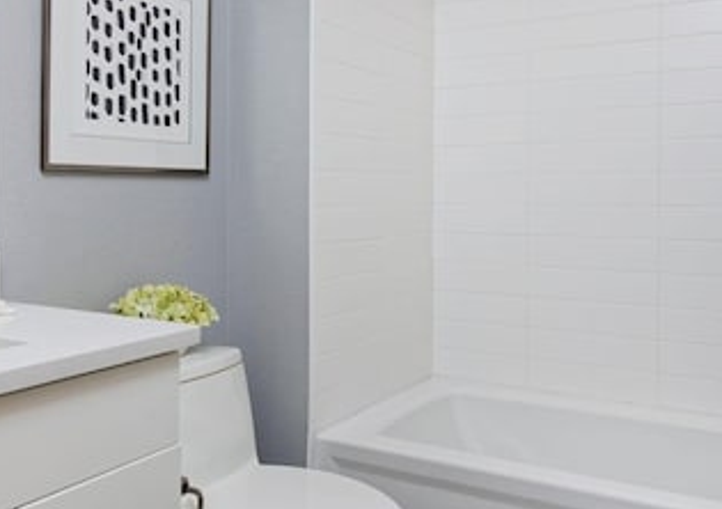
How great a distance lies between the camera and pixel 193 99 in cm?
209

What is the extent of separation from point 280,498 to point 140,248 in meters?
0.71

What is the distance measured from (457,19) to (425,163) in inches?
20.4

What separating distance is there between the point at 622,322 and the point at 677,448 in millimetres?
398

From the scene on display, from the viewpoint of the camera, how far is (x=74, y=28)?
1.72 metres

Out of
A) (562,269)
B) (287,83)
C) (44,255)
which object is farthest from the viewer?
(562,269)

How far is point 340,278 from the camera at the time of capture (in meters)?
2.22

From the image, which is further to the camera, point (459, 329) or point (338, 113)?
point (459, 329)

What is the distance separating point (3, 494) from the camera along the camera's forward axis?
983 millimetres

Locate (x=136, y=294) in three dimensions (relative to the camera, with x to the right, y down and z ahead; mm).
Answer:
(-530, 93, 1798)

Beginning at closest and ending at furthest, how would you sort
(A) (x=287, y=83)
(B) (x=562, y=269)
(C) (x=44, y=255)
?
(C) (x=44, y=255) < (A) (x=287, y=83) < (B) (x=562, y=269)

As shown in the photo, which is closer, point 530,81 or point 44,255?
point 44,255

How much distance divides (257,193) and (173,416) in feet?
3.32

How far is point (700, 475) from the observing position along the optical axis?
224 cm

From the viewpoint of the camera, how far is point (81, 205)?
1788mm

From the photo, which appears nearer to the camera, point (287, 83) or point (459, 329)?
point (287, 83)

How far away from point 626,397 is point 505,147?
0.89 meters

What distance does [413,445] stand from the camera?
6.69 ft

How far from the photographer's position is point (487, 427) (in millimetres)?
2508

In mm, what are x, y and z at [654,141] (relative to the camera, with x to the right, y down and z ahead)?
(899, -351, 2371)

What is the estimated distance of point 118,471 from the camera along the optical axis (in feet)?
3.80

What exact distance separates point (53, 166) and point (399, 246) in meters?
1.18

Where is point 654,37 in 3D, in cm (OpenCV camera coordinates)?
(90, -67, 235)
